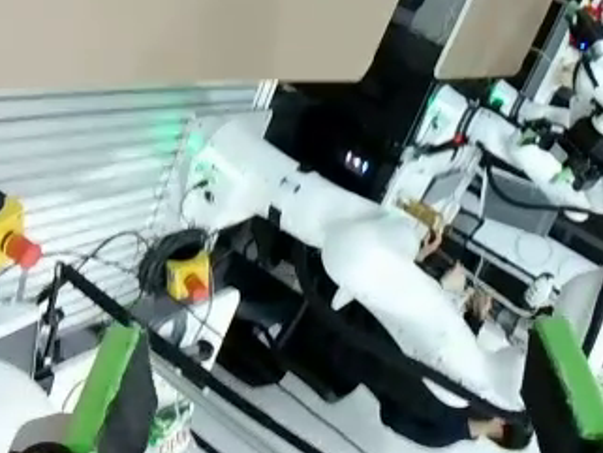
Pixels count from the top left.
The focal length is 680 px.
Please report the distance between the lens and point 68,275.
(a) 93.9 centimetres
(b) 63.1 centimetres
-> a
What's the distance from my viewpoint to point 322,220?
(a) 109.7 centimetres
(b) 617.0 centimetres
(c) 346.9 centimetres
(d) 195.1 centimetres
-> a
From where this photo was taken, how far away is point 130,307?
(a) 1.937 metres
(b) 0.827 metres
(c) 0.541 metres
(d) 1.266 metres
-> d
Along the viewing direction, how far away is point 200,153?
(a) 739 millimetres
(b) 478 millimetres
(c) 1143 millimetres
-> c
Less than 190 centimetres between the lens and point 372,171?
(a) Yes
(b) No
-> b
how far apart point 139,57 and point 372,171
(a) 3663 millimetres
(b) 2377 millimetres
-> b
